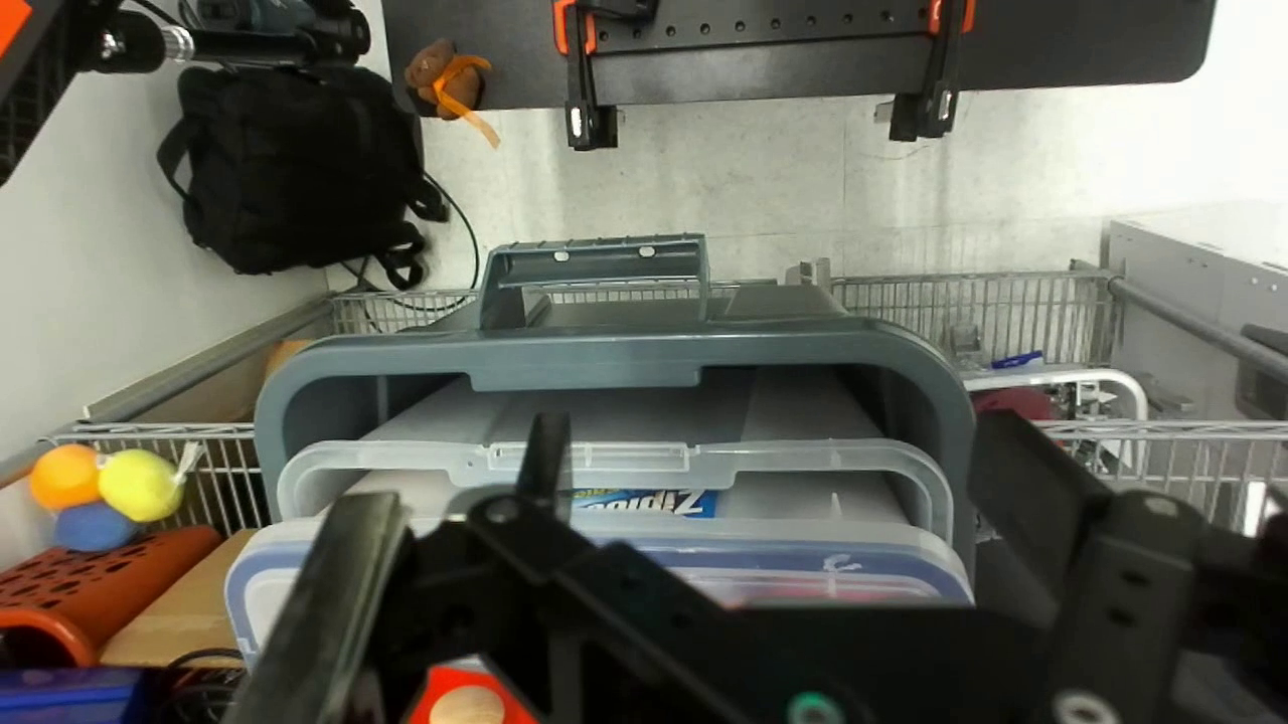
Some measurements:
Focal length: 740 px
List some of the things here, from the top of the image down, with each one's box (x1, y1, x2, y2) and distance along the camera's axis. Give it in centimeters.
- brown stuffed toy: [405, 39, 483, 121]; 57.9 cm
- black backpack: [157, 67, 447, 289]; 105.1 cm
- gray plastic drawer organizer: [255, 235, 975, 571]; 56.6 cm
- metal wire basket: [831, 269, 1117, 366]; 127.5 cm
- metal wire basket: [331, 280, 773, 334]; 147.7 cm
- metal wire basket: [49, 423, 271, 536]; 83.2 cm
- orange ball: [29, 444, 101, 511]; 77.2 cm
- yellow ball: [99, 449, 183, 523]; 76.8 cm
- blue ball: [54, 502, 138, 552]; 78.0 cm
- orange plastic basket: [0, 526, 220, 667]; 64.6 cm
- cardboard box: [101, 530, 256, 668]; 67.2 cm

